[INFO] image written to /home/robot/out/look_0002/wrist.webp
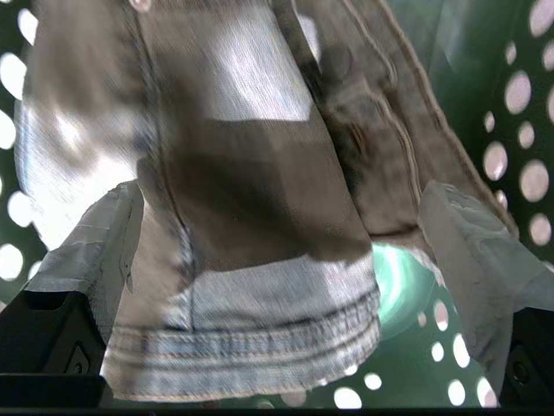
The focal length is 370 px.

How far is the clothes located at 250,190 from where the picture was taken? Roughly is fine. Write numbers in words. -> Fourteen centimetres.
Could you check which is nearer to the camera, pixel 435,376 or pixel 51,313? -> Pixel 51,313.
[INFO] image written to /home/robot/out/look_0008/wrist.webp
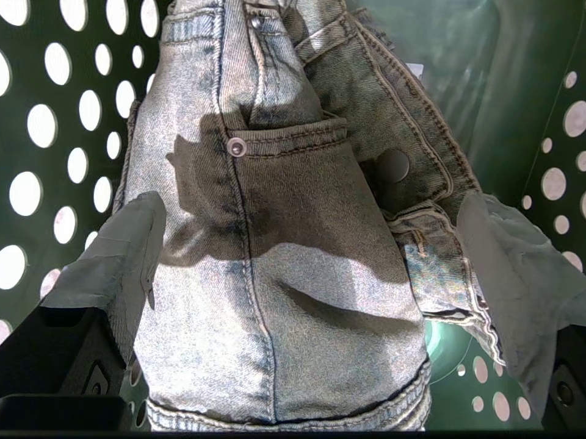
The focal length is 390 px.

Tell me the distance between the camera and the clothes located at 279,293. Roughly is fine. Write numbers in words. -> Sixteen centimetres.
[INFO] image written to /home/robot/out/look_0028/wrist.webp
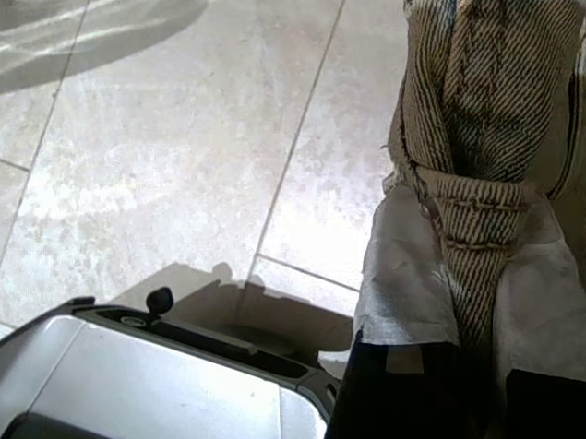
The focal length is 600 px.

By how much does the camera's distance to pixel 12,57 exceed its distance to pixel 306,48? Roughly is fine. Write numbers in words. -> Thirteen centimetres.
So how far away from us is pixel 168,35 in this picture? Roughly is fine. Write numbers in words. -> Eighty-one centimetres.
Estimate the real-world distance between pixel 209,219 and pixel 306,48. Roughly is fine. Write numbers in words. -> Twenty-five centimetres.
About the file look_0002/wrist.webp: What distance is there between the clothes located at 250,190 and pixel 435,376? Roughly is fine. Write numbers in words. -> Seventeen centimetres.
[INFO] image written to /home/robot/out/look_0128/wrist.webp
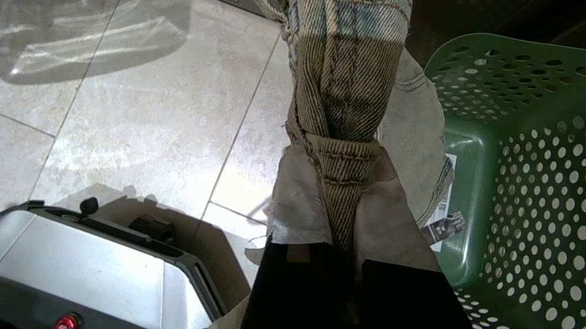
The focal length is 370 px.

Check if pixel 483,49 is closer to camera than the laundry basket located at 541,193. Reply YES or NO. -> YES.
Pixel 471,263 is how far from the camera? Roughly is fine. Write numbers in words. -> Sixty-seven centimetres.
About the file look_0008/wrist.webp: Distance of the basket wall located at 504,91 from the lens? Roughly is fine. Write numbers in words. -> Twenty-two centimetres.
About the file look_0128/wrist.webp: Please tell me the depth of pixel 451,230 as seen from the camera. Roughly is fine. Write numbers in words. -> Sixty-nine centimetres.
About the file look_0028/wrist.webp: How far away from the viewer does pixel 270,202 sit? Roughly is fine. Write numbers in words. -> Seventy-six centimetres.
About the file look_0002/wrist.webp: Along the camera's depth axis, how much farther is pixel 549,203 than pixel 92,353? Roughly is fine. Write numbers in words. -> Eight centimetres.
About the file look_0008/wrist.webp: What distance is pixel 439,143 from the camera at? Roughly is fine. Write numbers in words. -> Eighteen centimetres.
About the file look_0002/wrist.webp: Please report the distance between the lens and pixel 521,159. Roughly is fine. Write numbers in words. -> Eighteen centimetres.
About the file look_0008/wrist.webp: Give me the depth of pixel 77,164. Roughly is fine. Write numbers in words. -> Fifteen centimetres.
